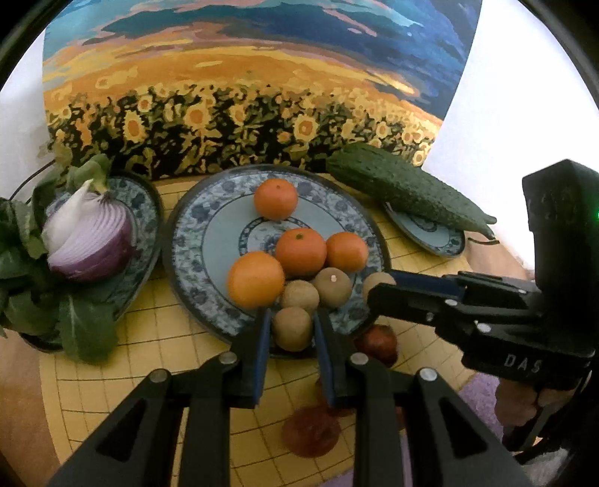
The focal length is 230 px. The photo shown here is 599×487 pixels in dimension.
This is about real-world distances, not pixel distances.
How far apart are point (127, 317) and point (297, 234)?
0.432ft

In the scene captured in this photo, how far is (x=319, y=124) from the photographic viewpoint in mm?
215

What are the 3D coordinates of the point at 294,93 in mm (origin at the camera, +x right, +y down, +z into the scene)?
(5, -156, 180)

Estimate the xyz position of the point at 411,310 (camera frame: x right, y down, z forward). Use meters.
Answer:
(0.064, 0.029, 0.105)

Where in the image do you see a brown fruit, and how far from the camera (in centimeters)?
(292,329), 11.2 centimeters

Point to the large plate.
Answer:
[209,224]

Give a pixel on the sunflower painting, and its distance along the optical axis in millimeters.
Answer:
(239, 97), 169 millimeters

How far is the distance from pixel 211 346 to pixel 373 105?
28.2 centimetres

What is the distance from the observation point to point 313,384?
129mm

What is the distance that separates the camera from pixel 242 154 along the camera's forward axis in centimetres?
21.8

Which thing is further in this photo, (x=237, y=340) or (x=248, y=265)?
(x=248, y=265)

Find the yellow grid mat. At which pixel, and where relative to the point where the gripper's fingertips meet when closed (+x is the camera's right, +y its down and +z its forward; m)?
(149, 337), offset (-0.089, 0.018, -0.010)

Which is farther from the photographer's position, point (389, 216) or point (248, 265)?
point (389, 216)

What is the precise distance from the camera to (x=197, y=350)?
12.5 centimetres

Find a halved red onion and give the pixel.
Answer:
(91, 239)

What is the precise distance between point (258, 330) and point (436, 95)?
34.5 centimetres

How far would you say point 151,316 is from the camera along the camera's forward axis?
0.129 meters

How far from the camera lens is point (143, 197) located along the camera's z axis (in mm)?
165

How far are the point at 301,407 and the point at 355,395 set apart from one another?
7.3 cm

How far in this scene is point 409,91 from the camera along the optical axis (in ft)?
0.648

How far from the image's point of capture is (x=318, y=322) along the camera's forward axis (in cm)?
10.6
